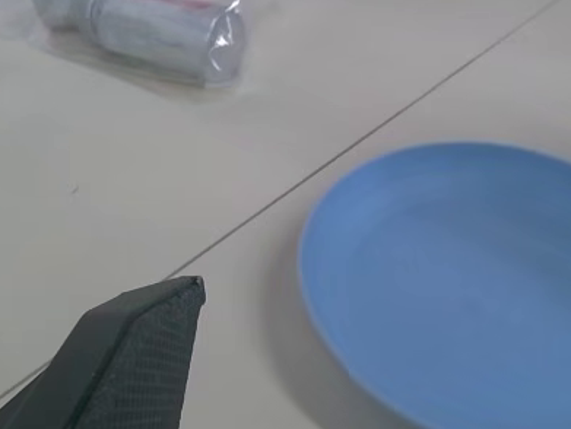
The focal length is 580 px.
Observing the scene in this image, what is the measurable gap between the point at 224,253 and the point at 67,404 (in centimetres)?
23.1

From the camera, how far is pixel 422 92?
1.377 feet

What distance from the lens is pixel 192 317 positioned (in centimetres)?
9.8

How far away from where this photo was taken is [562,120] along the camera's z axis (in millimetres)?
391

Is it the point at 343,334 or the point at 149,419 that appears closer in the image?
the point at 149,419

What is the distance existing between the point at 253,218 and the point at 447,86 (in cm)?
20.1

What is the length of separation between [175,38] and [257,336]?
25.4cm

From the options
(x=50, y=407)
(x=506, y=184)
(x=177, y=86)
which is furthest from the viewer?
(x=177, y=86)

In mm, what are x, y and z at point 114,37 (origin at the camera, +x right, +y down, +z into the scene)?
(-124, -130, 446)

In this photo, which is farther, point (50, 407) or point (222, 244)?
point (222, 244)

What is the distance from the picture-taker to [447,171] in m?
0.322

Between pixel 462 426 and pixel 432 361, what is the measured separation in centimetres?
3.3

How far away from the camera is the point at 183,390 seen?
0.297ft

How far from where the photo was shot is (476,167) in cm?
32.3

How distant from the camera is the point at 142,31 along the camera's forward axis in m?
0.434

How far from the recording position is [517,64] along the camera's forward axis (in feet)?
1.492

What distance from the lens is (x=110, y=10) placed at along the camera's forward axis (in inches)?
17.49

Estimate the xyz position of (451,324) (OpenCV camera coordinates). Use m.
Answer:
(0.074, 0.049, 0.249)

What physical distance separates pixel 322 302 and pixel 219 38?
0.800 ft

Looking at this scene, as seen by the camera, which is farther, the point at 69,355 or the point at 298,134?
the point at 298,134

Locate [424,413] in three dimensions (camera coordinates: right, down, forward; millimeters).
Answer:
(53, 76, 212)

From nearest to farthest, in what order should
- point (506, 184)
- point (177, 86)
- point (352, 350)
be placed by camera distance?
point (352, 350), point (506, 184), point (177, 86)

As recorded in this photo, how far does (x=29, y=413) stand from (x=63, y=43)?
1.492 feet
